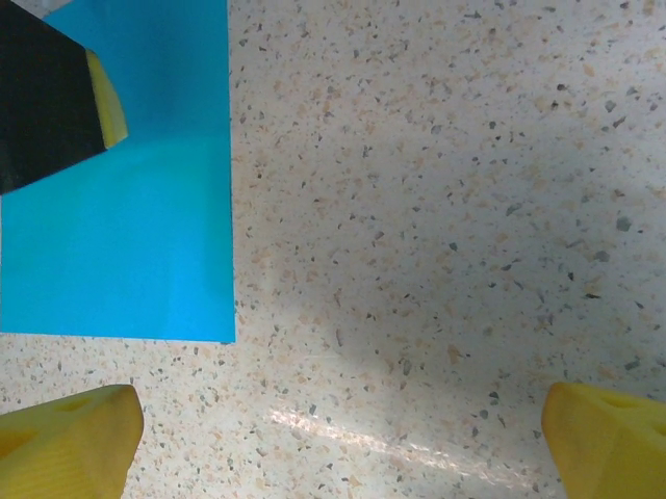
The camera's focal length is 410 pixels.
In the gripper's forward direction, the gap from the tips to the cyan-blue paper sheet at (117,243) measures 12.1 cm.
Laterally, the cyan-blue paper sheet at (117,243) lies away from the gripper tips by 11.4 cm left.
